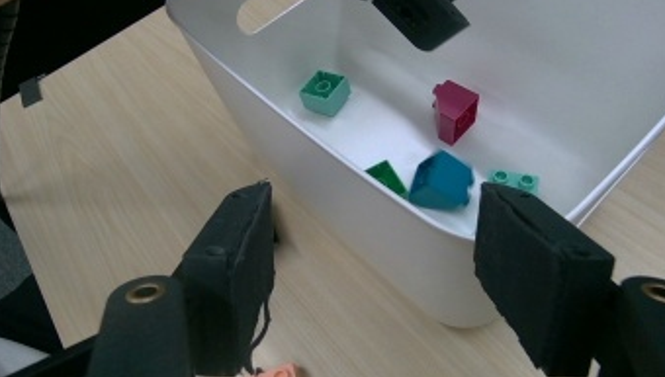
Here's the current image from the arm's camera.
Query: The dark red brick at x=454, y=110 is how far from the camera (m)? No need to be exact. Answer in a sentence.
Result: The depth of the dark red brick at x=454, y=110 is 0.31m.
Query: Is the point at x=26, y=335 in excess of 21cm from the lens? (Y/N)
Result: Y
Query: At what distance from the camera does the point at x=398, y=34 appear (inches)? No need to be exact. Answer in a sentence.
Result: The point at x=398, y=34 is at a depth of 15in.
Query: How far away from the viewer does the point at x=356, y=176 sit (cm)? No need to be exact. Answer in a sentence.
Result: The camera sees the point at x=356, y=176 at a depth of 17cm.
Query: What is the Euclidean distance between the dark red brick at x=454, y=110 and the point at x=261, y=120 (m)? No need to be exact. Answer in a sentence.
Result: As the crow flies, the dark red brick at x=454, y=110 to the point at x=261, y=120 is 0.16m.
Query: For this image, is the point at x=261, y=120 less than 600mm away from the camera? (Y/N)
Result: Y
